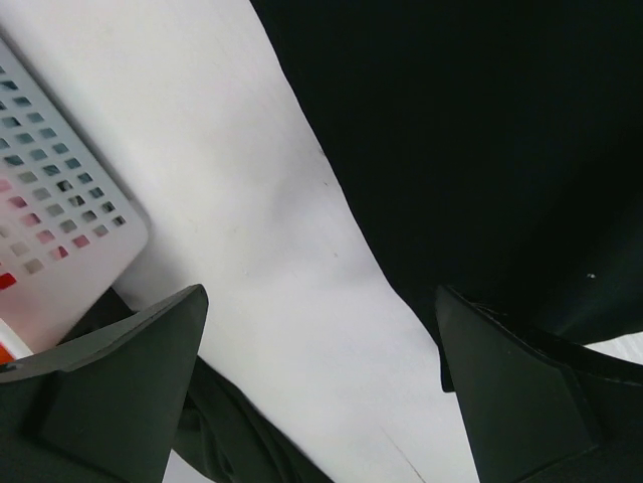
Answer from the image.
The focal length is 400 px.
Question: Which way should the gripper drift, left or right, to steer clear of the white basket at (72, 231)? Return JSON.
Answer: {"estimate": "right"}

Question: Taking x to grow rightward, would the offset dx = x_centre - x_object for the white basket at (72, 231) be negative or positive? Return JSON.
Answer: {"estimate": "positive"}

